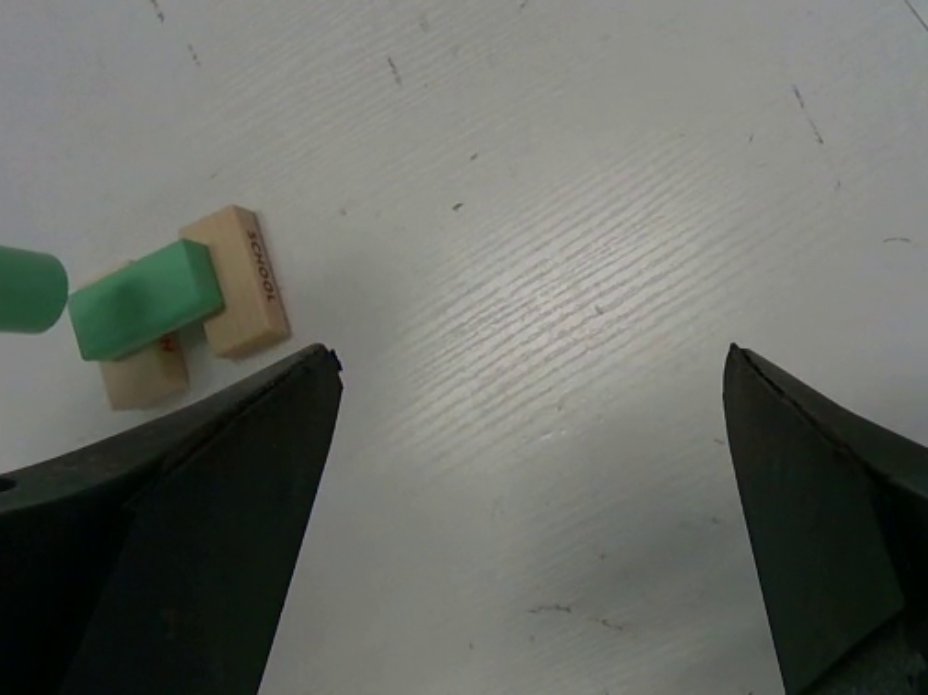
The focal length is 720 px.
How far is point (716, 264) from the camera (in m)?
0.272
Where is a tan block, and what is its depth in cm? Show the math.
Position in the image: (252, 321)
Edge pixels: (212, 215), (254, 352)
Size in the image = √((254 - 212)² + (352 - 215)²) = 143 px
True size ≈ 6.2 cm
Distance from the camera = focal length · true size / size in the image = 720 · 6.2 / 143 = 31.2 cm
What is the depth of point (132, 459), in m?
0.086
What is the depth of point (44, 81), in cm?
35.2
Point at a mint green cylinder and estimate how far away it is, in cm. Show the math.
Position in the image: (19, 285)
Edge pixels: (20, 250), (20, 332)
Size in the image = 332 - 250 = 82 px
True size ≈ 2.8 cm
Distance from the camera = focal length · true size / size in the image = 720 · 2.8 / 82 = 24.6 cm
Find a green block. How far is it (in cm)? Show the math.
Position in the image: (165, 292)
Edge pixels: (75, 333), (211, 269)
Size in the image = √((211 - 75)² + (333 - 269)²) = 150 px
True size ≈ 6.3 cm
Distance from the camera = focal length · true size / size in the image = 720 · 6.3 / 150 = 30.2 cm
